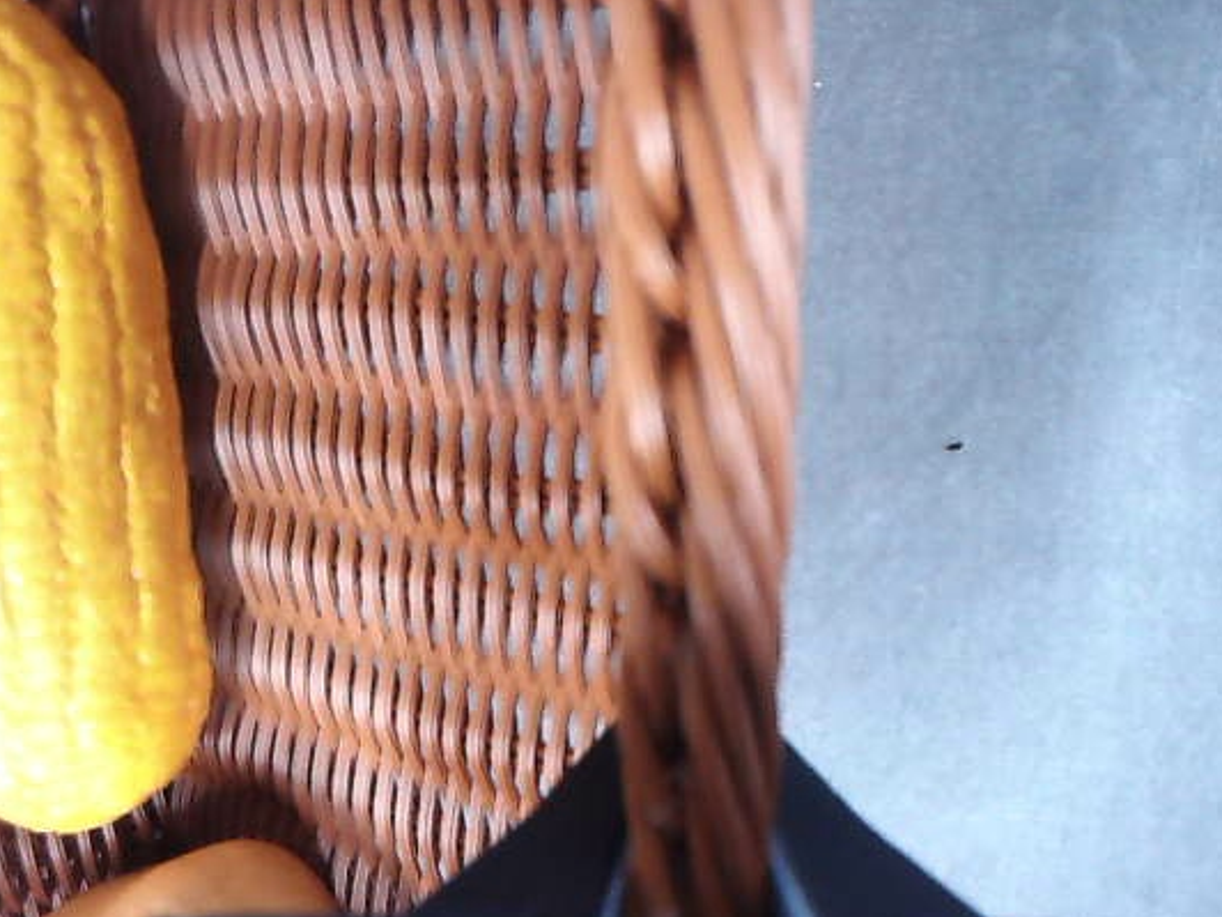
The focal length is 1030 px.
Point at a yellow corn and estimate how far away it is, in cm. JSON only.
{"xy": [67, 437], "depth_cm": 18.6}
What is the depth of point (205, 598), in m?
0.214
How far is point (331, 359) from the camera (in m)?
0.187
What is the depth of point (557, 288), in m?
0.164
